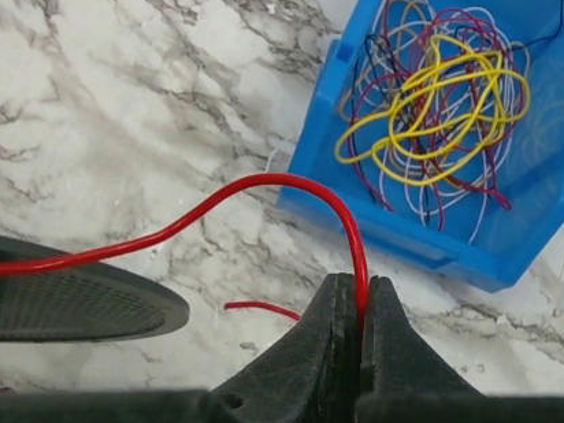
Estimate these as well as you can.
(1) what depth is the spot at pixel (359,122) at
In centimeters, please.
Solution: 38.4
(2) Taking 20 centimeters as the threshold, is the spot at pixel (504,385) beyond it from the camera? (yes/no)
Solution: Yes.
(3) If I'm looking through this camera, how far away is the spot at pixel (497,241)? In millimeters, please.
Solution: 364
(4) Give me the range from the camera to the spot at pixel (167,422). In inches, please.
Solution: 1.4
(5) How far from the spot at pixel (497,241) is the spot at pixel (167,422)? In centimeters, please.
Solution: 35.9
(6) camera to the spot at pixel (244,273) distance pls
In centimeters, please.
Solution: 38.8
